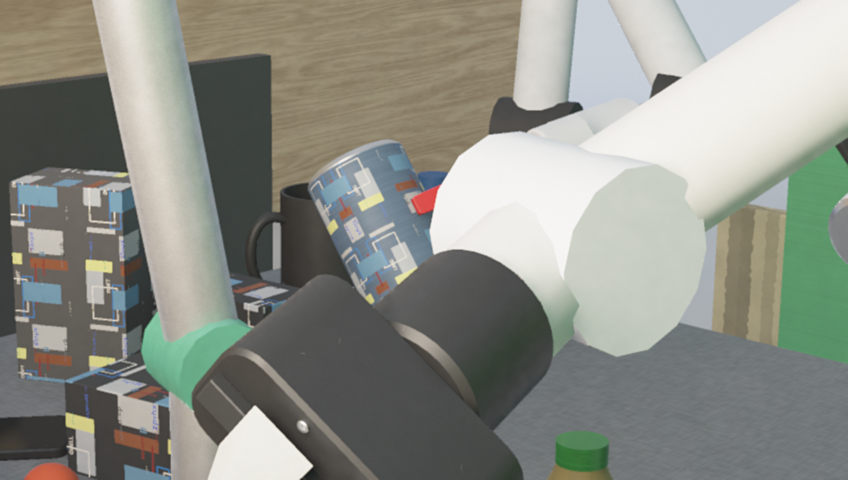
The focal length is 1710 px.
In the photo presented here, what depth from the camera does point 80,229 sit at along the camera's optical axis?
4.412 ft

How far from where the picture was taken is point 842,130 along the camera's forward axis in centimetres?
74.8

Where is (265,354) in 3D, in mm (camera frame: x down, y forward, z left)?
(40, 605, 56)

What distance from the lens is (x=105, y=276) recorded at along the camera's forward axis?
134.8 cm

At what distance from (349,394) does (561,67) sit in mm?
903

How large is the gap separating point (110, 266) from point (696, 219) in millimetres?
710

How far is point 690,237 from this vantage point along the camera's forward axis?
2.410 ft

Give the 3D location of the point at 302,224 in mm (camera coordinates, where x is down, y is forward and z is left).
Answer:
(-14, 1532, 109)

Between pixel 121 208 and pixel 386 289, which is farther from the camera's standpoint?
pixel 121 208

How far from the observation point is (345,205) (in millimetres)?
1180

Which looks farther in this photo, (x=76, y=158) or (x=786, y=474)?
(x=76, y=158)

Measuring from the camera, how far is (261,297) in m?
1.373

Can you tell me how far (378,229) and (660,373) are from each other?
36.2cm

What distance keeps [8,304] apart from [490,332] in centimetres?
113.3

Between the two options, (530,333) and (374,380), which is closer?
(374,380)

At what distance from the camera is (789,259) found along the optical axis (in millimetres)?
3251

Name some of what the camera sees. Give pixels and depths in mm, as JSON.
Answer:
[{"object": "can", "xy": [374, 215], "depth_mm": 1173}]

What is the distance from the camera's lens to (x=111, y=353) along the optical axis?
1.362 meters
